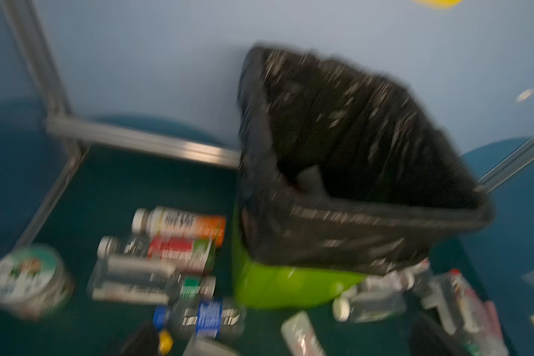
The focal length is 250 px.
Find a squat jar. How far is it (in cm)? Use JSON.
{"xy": [29, 281], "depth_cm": 36.3}
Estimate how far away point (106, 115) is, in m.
0.584
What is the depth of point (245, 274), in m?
0.402
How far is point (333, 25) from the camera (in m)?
0.456
